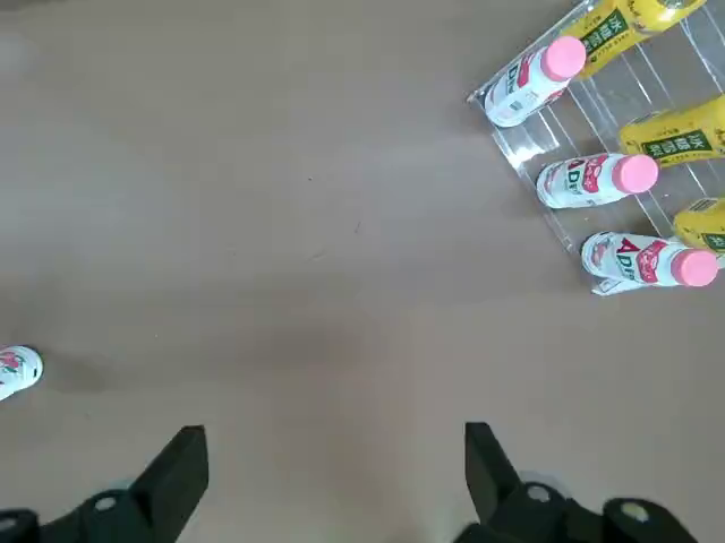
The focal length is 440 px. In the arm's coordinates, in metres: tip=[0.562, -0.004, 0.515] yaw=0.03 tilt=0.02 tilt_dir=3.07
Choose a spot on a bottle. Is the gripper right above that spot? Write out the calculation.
Bottle: pixel (537, 78)
Spot straight below the gripper: (366, 271)
Error right in the picture ≈ 0.184 m
Error up in the picture ≈ 0.222 m
Picture right, in the arm's axes = (cos(yaw), sin(yaw)) = (cos(0.03), sin(0.03)) = (1.000, 0.030)
Picture up, in the arm's axes = (-sin(yaw), cos(yaw)) = (-0.030, 1.000)
Move = error right · picture right + error up · picture up = 0.184 · (1.000, 0.030) + 0.222 · (-0.030, 1.000) = (0.177, 0.228) m
New position = tip + move = (0.562, -0.004) + (0.177, 0.228) = (0.739, 0.224) m
Length of the move = √(0.177² + 0.228²) = 0.289 m
Lined up (within 0.02 m)? 0.289 ≥ 0.02, so no
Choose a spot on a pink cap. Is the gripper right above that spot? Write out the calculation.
Pink cap: pixel (564, 57)
Spot straight below the gripper: (366, 271)
Error right in the picture ≈ 0.200 m
Error up in the picture ≈ 0.234 m
Picture right, in the arm's axes = (cos(yaw), sin(yaw)) = (cos(0.03), sin(0.03)) = (1.000, 0.030)
Picture up, in the arm's axes = (-sin(yaw), cos(yaw)) = (-0.030, 1.000)
Move = error right · picture right + error up · picture up = 0.200 · (1.000, 0.030) + 0.234 · (-0.030, 1.000) = (0.193, 0.240) m
New position = tip + move = (0.562, -0.004) + (0.193, 0.240) = (0.755, 0.236) m
Length of the move = √(0.193² + 0.240²) = 0.308 m
Lined up (within 0.02 m)? 0.308 ≥ 0.02, so no
